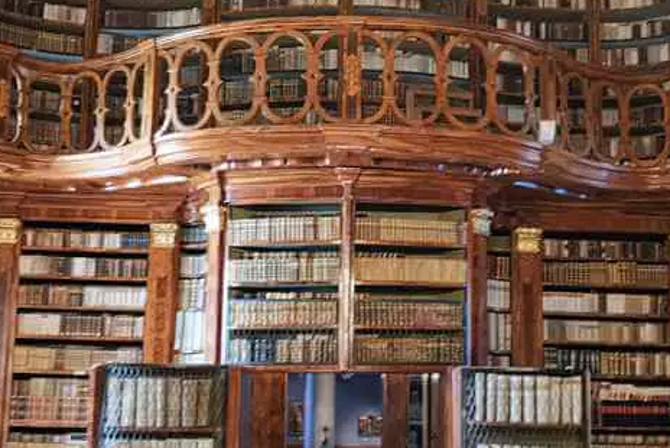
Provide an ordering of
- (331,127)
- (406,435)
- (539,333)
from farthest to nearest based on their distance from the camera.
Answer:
(406,435), (539,333), (331,127)

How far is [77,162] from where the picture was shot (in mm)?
7294

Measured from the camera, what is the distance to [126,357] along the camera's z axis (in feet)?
26.0

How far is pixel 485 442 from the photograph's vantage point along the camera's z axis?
21.8ft

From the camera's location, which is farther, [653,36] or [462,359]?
[653,36]

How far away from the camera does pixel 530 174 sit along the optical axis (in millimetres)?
7058

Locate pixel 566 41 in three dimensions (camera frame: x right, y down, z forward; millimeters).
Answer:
(1895, -1494, 8993)

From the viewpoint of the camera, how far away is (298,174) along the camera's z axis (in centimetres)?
707

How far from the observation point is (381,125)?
6577 mm

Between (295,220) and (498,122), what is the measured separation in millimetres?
1461

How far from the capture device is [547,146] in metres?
6.88

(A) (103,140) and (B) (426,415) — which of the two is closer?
(A) (103,140)

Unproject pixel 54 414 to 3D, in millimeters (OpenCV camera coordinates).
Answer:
(-1973, 1333, 7817)

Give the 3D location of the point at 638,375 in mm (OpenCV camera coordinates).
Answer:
(2182, 1082, 7942)

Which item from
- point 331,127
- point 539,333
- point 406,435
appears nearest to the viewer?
point 331,127

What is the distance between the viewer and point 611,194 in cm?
780

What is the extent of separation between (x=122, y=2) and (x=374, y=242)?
3250mm

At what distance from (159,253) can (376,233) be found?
1.74 m

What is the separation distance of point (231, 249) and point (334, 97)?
5.32ft

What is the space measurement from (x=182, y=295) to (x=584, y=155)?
298 cm

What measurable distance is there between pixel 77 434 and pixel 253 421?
405 centimetres

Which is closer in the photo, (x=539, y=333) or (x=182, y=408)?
(x=182, y=408)

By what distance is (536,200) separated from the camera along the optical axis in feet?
26.0
